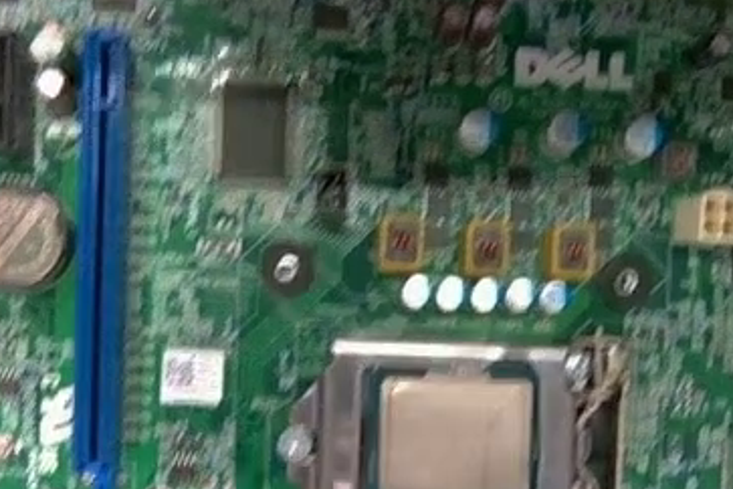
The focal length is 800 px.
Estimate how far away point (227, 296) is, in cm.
17.5
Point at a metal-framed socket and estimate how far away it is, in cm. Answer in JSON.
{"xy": [451, 356], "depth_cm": 17.3}
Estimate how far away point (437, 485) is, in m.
0.172
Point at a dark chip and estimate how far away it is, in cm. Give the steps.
Pixel: (255, 134)
Edge pixels: (255, 81), (255, 186)
Apparent size = 186 − 81 = 105 px
Actual size ≈ 2.3 cm
Depth = focal length × actual size / apparent size = 800 × 2.3 / 105 = 17.5 cm
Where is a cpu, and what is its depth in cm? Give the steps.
Pixel: (457, 441)
Edge pixels: (378, 450), (530, 450)
Apparent size = 530 − 378 = 152 px
Actual size ≈ 3.3 cm
Depth = focal length × actual size / apparent size = 800 × 3.3 / 152 = 17.4 cm
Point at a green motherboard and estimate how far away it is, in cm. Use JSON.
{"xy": [689, 413], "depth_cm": 18.1}
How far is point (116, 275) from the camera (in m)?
0.169
